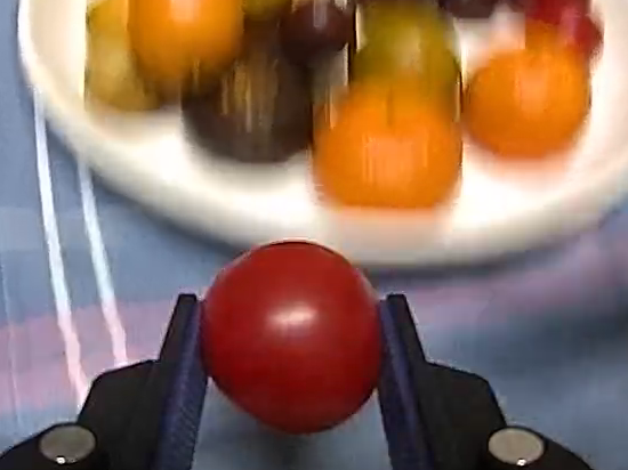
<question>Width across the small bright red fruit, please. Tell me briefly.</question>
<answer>Approximately 2.9 centimeters.</answer>
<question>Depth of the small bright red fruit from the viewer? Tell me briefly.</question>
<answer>Roughly 10.4 centimeters from the viewpoint.</answer>
